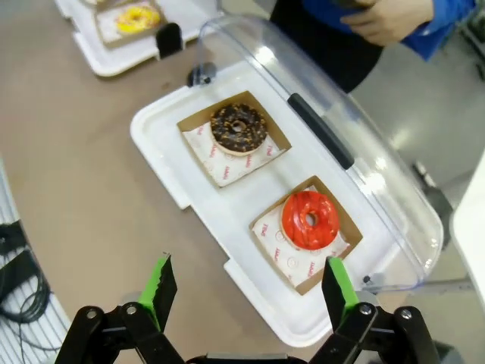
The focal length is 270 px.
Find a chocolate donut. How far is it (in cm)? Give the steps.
Location: (238, 127)
Edges: (218, 109), (257, 148)
Span in pixels = √((257 − 218)² + (148 − 109)²) = 55 px
Physical span ≈ 9.0 cm
Distance = focal length × physical span ÷ span in pixels = 270 × 9.0 ÷ 55 = 44.2 cm
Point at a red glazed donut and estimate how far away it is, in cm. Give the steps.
Location: (311, 236)
Edges: (310, 191), (310, 249)
Span in pixels = 249 − 191 = 58 px
Physical span ≈ 8.8 cm
Distance = focal length × physical span ÷ span in pixels = 270 × 8.8 ÷ 58 = 41.0 cm
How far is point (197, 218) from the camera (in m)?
0.411
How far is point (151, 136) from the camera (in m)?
0.427
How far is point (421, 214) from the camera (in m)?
0.264
